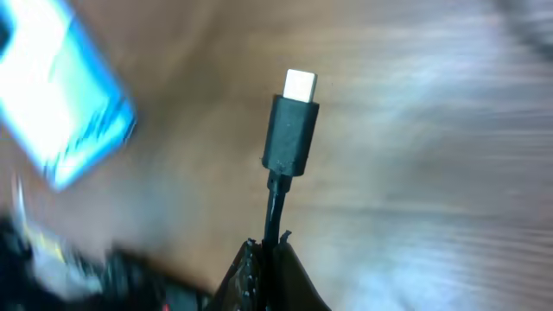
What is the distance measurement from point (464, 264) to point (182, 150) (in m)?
0.364

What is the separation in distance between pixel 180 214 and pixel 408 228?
322mm

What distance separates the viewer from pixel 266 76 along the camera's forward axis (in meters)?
0.329

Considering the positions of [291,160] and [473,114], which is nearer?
[291,160]

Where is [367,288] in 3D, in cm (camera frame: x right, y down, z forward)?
(10.3, 14.7, 30.6)

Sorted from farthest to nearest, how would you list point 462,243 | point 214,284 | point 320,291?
1. point 214,284
2. point 320,291
3. point 462,243

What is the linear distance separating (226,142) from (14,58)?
0.240 metres

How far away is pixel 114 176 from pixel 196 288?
251 mm

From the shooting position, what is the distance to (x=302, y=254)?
34.0 centimetres

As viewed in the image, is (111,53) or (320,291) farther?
(111,53)

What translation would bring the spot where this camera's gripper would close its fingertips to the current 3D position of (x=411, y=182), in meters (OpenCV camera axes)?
(0.133, -0.007, 0.174)

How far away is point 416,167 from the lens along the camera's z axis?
0.869 feet

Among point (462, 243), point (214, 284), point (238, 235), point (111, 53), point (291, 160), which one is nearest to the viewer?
point (291, 160)

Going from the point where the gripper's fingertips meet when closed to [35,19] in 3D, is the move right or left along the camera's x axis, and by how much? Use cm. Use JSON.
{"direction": "left", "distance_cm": 11.8}

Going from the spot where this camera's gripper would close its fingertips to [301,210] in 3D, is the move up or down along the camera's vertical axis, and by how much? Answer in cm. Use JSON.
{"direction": "down", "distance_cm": 3.1}

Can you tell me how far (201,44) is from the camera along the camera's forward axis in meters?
0.369

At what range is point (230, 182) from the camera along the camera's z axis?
0.378 metres

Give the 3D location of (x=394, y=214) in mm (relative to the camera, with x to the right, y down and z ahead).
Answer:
(121, 61, 281)

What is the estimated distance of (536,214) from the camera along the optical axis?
0.746 ft

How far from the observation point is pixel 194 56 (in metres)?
0.377

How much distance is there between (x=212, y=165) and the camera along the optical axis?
0.390 m

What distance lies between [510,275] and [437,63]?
7.69 inches

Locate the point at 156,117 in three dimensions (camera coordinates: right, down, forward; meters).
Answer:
(-0.180, -0.057, 0.430)

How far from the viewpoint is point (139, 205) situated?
1.591 ft

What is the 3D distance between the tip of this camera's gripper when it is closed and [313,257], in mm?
258

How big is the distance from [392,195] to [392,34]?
15.5 cm

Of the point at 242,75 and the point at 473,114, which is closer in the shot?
the point at 473,114
